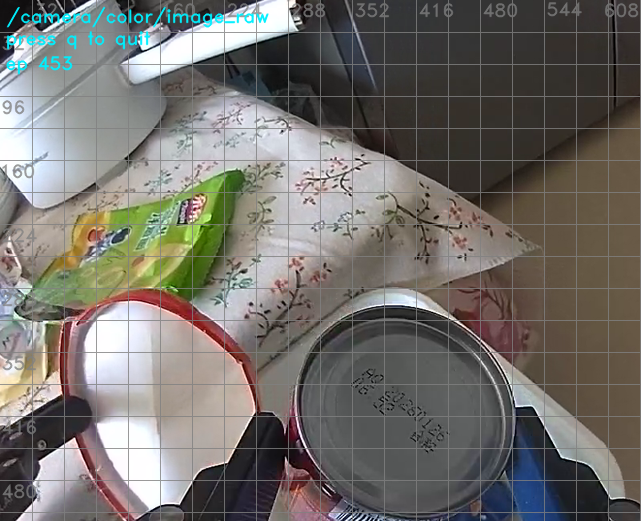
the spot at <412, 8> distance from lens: 466 mm.
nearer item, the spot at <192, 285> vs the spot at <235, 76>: The spot at <192, 285>.
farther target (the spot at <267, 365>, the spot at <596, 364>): The spot at <596, 364>.
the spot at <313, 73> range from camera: 682 mm.
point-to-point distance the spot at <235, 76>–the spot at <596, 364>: 918 mm.
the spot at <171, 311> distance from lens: 201 mm.
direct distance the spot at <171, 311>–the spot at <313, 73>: 564 mm.
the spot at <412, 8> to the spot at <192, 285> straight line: 362 mm.
